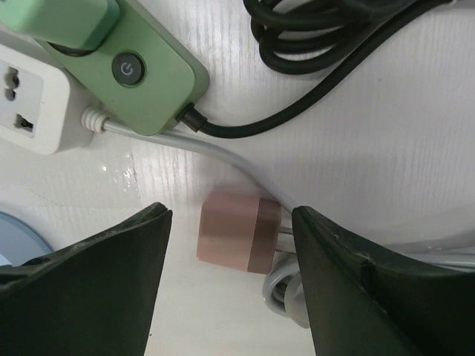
Operator: If you scatter-plot the objects' pixel coordinates on matplotlib's default y-up axes without inverting them, which of the teal plug at x=79, y=24 or the white power strip at x=43, y=101 is plotted higher?
Robot: the white power strip
Operator: If someone wants the gripper to touch the teal plug at x=79, y=24, which way, right or left, should they move it in the camera's view?
Robot: left
Operator: If the robot turned its wrist camera as little as possible so that the white power strip at x=43, y=101 ended up dead centre, would it turn left or right?
Robot: left
Operator: With a dark bar growing down from the image's top, would the white power strip at x=43, y=101 stay uncovered longer than the teal plug at x=79, y=24?
Robot: yes
Operator: Suppose the image is cut in two down the middle and only the right piece is saved. Is the teal plug at x=79, y=24 in the saved piece?
Robot: no
Operator: Would shoving the white power strip at x=43, y=101 leftward bring it closer to the middle of the picture?
Robot: no
